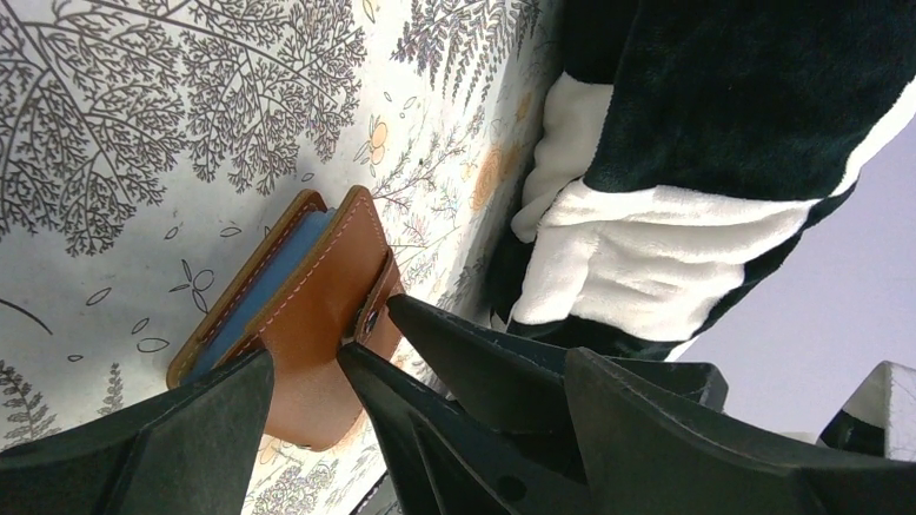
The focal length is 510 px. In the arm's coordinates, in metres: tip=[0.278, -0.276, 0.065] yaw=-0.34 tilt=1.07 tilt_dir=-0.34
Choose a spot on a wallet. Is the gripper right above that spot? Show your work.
Wallet: pixel (300, 305)
Spot straight below the gripper: (318, 304)
Offset right in the image ~ -0.007 m
Offset up in the image ~ 0.007 m
Image right, in the arm's axes = (cos(yaw), sin(yaw)) = (cos(-0.34), sin(-0.34)) = (0.943, -0.333)
Image up, in the arm's axes = (-sin(yaw), cos(yaw)) = (0.333, 0.943)
Move = offset right * image right + offset up * image up = -0.007 * (0.943, -0.333) + 0.007 * (0.333, 0.943) = (-0.004, 0.009) m
New position = tip + move = (0.278, -0.276) + (-0.004, 0.009) = (0.274, -0.267) m
Distance to move = sqrt((-0.004)**2 + 0.009**2) = 0.010 m
Lined up (within 0.02 m)? 0.010 < 0.02, so yes
